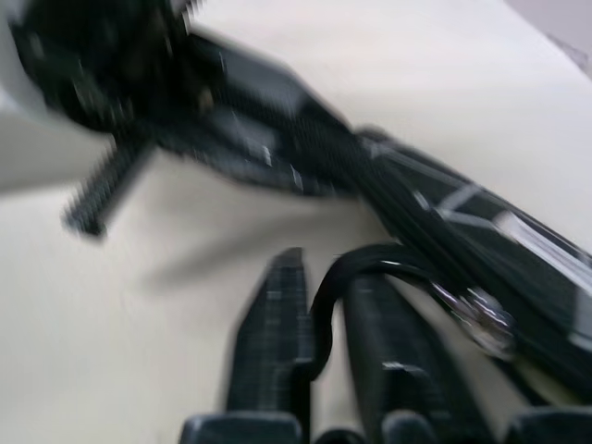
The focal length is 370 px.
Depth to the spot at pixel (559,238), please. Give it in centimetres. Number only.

9.9

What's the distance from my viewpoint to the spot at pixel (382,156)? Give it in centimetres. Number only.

11.4

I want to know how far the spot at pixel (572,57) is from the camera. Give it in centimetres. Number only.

28.7

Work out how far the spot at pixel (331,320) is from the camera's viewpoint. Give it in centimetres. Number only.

8.1

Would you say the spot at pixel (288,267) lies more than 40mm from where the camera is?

yes

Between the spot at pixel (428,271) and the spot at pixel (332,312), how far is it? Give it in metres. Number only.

0.025

